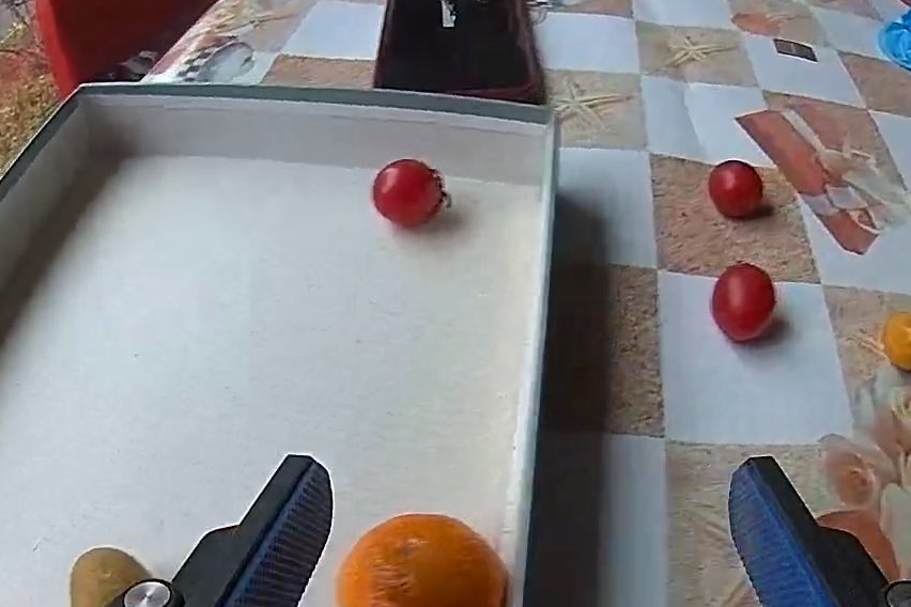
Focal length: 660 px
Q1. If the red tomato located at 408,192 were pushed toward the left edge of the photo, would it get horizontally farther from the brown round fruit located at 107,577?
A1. no

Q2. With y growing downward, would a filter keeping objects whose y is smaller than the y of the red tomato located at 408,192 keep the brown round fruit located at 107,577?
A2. no

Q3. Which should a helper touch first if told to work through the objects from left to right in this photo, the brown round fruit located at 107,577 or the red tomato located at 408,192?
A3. the brown round fruit

